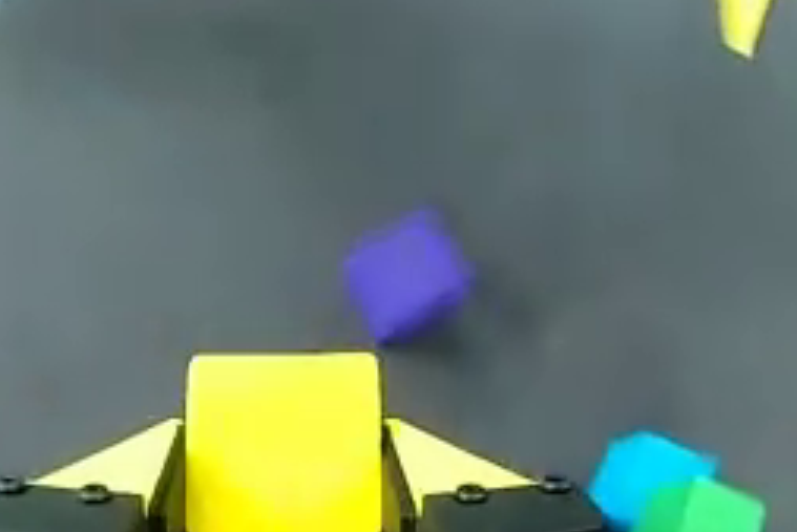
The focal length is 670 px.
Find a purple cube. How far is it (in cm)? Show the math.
Position in the image: (407, 275)
Opposite edges: (358, 303), (457, 249)
Span in the image = √((457 − 358)² + (303 − 249)²) = 113 px
True span ≈ 3.7 cm
Depth = focal length × true span / span in the image = 670 × 3.7 / 113 = 21.9 cm
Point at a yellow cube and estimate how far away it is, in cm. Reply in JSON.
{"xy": [281, 432], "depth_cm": 9.7}
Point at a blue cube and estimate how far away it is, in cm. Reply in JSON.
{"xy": [641, 461], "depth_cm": 17.9}
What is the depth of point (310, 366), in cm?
10.3
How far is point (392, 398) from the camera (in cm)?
21.7
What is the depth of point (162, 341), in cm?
22.4
